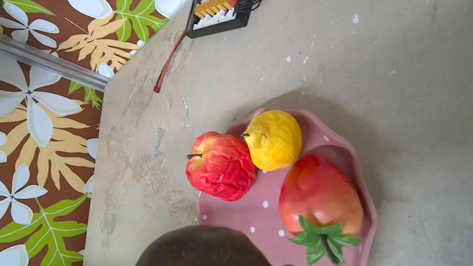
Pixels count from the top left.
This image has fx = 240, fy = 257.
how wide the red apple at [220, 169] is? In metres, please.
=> ~0.072 m.
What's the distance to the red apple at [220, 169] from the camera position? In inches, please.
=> ~9.4 in.
